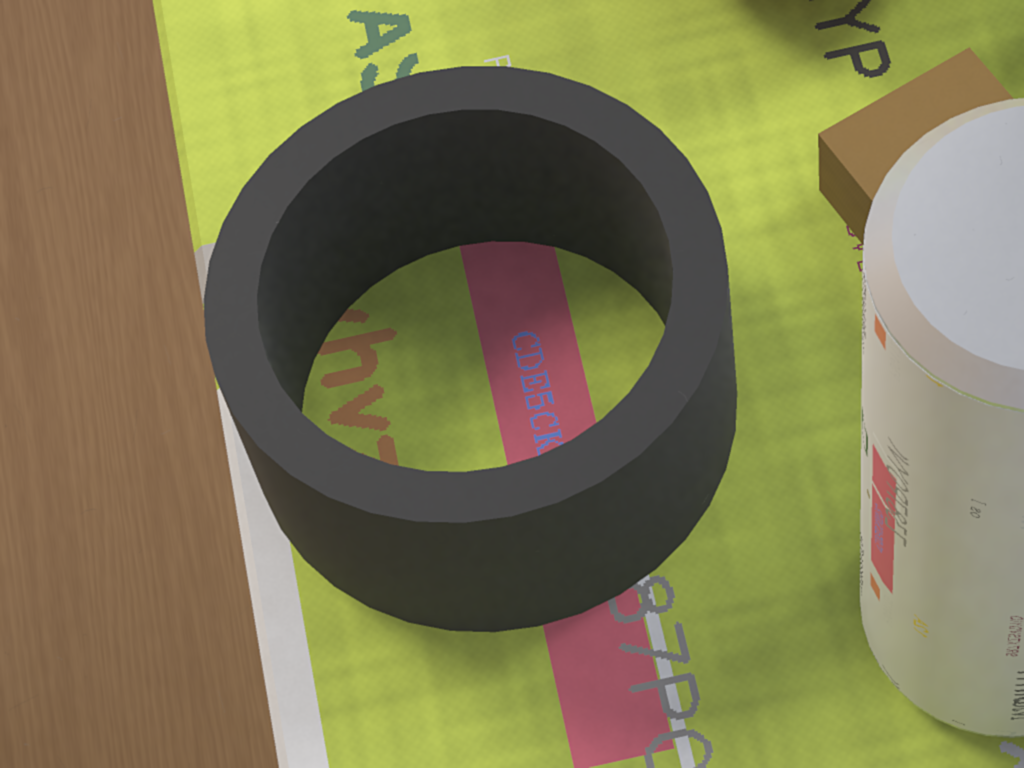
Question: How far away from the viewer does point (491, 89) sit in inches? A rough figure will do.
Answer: Approximately 21 inches.

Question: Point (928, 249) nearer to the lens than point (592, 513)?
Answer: Yes.

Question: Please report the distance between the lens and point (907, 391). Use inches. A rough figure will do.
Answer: Approximately 16 inches.

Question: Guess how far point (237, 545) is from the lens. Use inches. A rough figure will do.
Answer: Approximately 57 inches.

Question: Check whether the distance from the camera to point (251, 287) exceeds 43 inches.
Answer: No.

